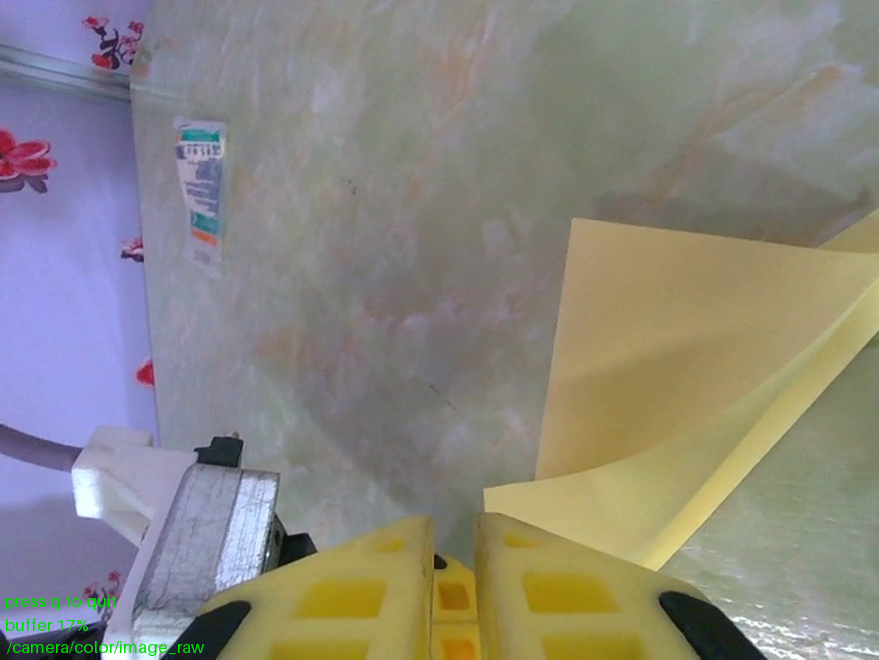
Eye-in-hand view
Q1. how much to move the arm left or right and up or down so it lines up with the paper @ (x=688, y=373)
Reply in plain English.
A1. The move is 6 cm to the right and 0 cm up.

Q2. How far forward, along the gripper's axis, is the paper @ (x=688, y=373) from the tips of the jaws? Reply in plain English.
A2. 6 cm from the fingertips.

